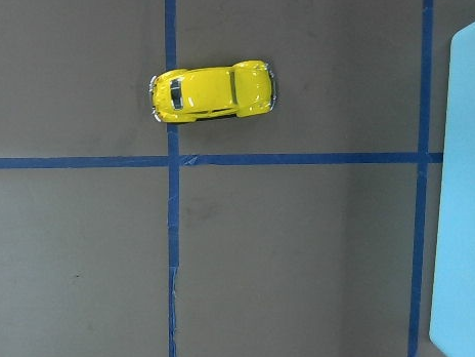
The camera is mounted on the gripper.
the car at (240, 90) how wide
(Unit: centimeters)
4.3 centimeters
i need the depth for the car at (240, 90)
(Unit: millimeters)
410 millimeters
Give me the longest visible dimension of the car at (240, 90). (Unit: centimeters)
11.1 centimeters
